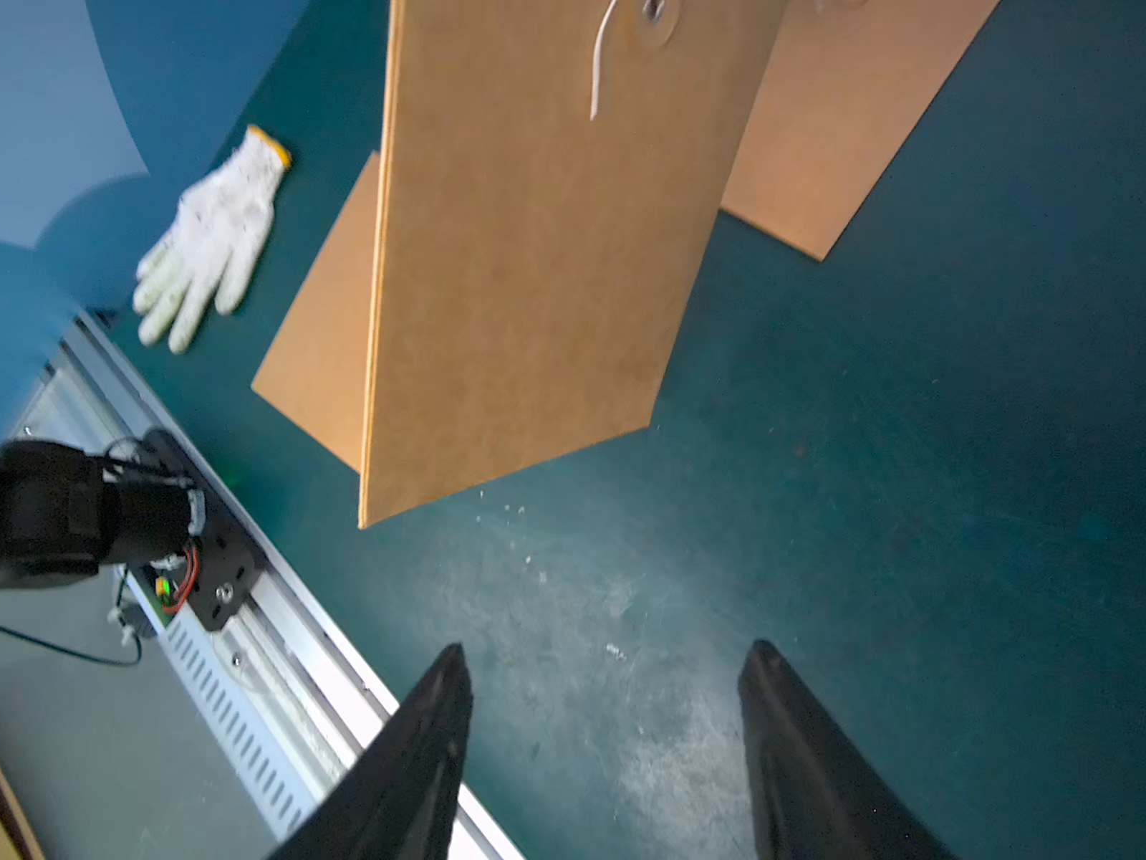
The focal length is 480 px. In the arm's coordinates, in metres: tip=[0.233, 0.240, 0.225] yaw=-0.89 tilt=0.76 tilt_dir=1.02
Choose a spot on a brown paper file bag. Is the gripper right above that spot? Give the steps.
Brown paper file bag: pixel (526, 261)
Going straight down, the gripper lands at: (707, 580)
Error right in the image: about -0.039 m
Error up in the image: about 0.110 m
Image right, in the arm's axes = (cos(yaw), sin(yaw)) = (cos(-0.89), sin(-0.89)) = (0.629, -0.777)
Image up, in the arm's axes = (-sin(yaw), cos(yaw)) = (0.777, 0.629)
Move = error right * image right + error up * image up = -0.039 * (0.629, -0.777) + 0.110 * (0.777, 0.629) = (0.061, 0.099) m
New position = tip + move = (0.233, 0.240) + (0.061, 0.099) = (0.294, 0.339) m
Length of the move = sqrt(0.061^2 + 0.099^2) = 0.116 m
Lined up (within 0.02 m)? 0.116 >= 0.02, so no
